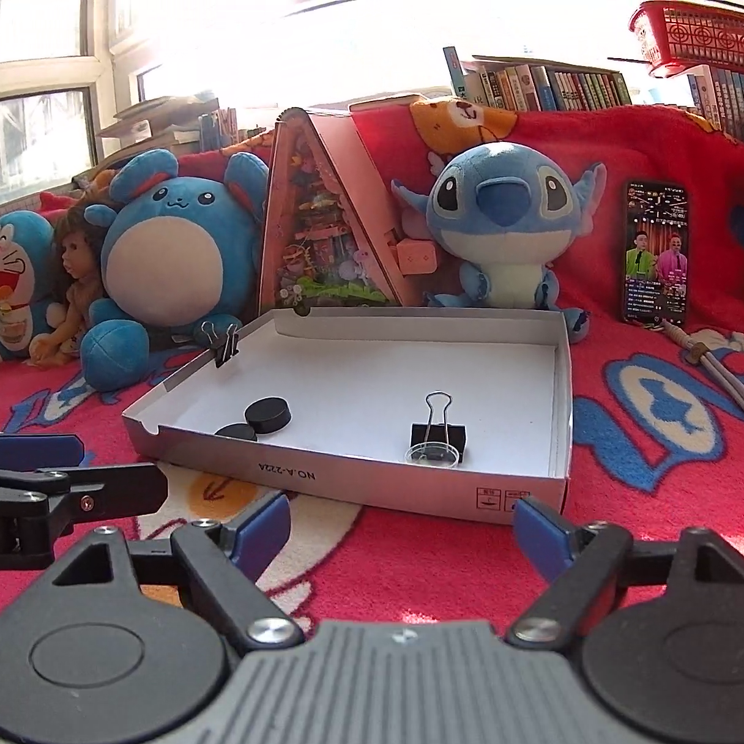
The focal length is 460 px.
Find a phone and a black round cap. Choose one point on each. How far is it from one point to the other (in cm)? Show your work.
Phone: at (654, 260), depth ≈ 42.7 cm
Black round cap: at (267, 415), depth ≈ 31.4 cm
Gap in the image plane ≈ 40.0 cm
Depth gap = 42.7 − 31.4 = 11.3 cm
Straight-line distance = √(gap in the image plane² + depth gap²) = √(40.0² + 11.3²) = 41.6 cm
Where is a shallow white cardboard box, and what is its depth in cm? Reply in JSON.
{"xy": [355, 377], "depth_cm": 38.1}
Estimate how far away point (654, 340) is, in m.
0.398
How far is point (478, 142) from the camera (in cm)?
44.2
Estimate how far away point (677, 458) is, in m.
0.248
